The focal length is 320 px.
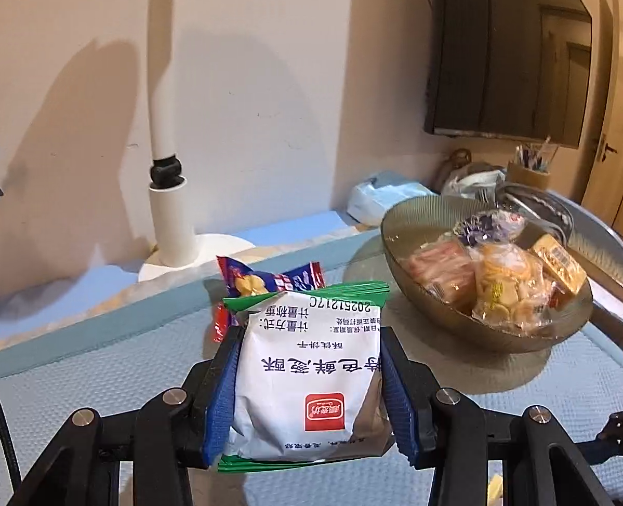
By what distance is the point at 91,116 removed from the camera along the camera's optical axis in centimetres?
28.0

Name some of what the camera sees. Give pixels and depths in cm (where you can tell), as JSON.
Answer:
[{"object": "white desk lamp", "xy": [171, 216], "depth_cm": 32.9}, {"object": "glass bowl", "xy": [418, 269]}, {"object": "black monitor", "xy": [500, 15], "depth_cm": 36.6}]

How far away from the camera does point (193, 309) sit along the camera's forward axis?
0.296 m

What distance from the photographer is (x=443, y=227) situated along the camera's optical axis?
40.9 centimetres

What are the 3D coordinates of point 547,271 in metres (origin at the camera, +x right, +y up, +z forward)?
(0.248, -0.020, 0.269)

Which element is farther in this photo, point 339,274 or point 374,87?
point 374,87

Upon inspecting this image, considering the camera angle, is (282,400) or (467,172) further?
(467,172)

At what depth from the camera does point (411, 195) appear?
1.576ft

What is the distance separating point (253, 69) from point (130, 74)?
15.5 centimetres

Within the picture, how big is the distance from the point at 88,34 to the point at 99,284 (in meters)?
0.309

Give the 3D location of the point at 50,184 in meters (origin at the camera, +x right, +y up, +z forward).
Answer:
(-0.317, 0.084, 0.287)

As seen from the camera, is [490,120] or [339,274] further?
[490,120]

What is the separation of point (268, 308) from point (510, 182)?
608 millimetres

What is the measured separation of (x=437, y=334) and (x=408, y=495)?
16.9cm

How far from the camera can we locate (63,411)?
7.42 inches

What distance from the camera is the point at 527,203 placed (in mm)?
500

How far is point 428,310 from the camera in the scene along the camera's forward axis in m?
0.264

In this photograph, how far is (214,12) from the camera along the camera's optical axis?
28.7 cm
